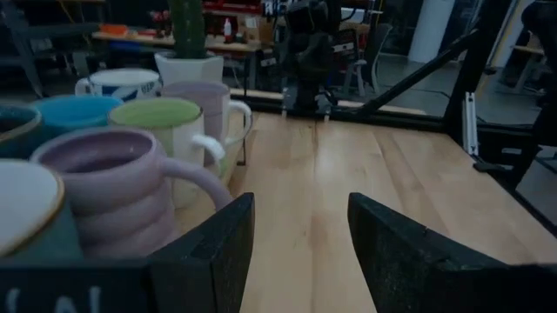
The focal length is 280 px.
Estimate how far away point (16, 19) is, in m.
2.988
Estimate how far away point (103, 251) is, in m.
0.182
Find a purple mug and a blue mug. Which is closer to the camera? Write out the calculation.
Purple mug: pixel (118, 148), depth ≈ 23.0 cm
Blue mug: pixel (128, 83), depth ≈ 34.3 cm
Compare the depths: 23.0 < 34.3
Closer to the camera: purple mug
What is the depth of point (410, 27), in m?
5.215
